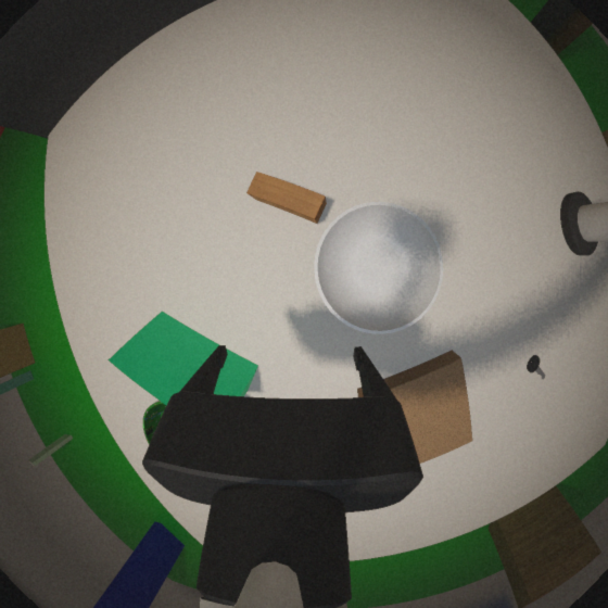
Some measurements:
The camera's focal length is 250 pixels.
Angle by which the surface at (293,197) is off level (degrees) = 0
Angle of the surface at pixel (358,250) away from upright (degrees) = 89
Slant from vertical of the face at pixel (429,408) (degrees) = 90
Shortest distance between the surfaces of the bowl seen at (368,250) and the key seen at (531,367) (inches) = 7.6
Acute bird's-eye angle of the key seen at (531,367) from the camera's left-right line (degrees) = 44
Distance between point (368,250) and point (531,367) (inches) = 10.9
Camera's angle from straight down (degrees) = 12
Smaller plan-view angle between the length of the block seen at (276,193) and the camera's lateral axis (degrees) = 24
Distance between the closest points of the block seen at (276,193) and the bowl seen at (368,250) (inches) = 0.5
